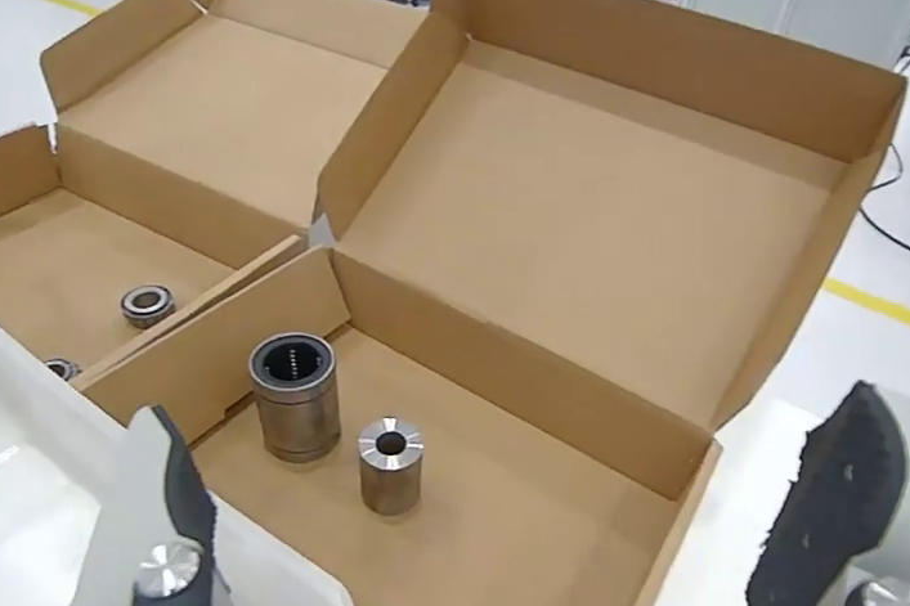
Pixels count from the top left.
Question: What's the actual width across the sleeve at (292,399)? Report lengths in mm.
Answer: 47 mm

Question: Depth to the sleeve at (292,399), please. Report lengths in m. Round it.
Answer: 0.36 m

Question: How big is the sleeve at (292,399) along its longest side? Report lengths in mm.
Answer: 83 mm

